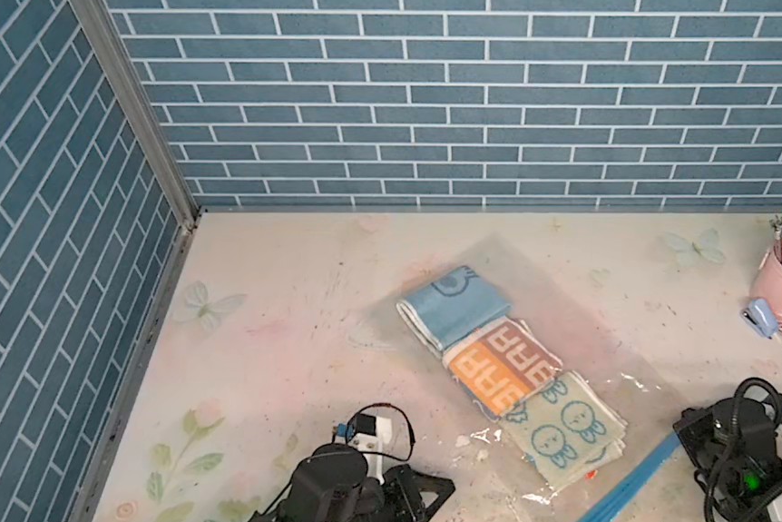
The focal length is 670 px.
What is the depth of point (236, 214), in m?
1.270
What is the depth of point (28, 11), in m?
0.838
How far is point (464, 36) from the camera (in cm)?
99.7
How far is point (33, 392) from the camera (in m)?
0.844
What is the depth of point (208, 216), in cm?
124.4
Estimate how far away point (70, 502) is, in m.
0.926
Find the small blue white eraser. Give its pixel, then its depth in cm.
(758, 313), 105.1 cm
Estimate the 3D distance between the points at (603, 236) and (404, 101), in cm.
42.9
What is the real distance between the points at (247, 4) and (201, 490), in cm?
68.2
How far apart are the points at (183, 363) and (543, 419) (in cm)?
56.3
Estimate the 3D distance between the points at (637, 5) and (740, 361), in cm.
55.7
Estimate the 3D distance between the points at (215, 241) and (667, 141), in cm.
82.3
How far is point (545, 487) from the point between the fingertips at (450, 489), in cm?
14.3
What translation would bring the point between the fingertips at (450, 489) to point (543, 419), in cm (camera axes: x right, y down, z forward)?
12.6, -5.4, 13.5
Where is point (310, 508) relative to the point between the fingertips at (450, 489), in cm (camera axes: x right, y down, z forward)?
-12.1, -4.4, -18.9
